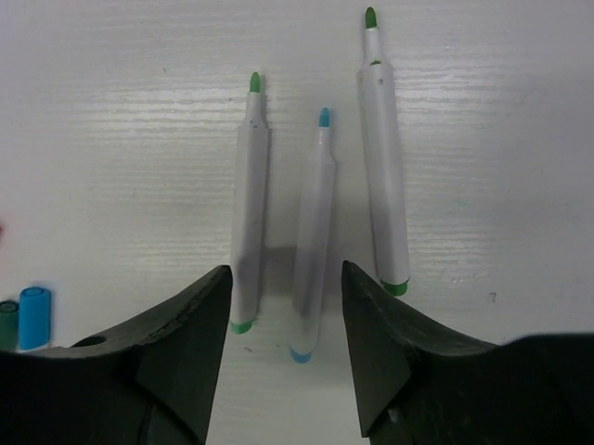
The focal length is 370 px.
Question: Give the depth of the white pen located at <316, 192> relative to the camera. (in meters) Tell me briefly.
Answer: I'd estimate 0.152 meters.

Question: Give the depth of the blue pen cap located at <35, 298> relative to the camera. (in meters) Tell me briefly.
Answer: I'd estimate 0.178 meters.

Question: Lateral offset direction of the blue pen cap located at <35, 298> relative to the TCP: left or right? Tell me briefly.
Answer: Looks like left.

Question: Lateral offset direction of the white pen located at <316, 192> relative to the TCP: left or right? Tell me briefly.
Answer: For the white pen located at <316, 192>, it's right.

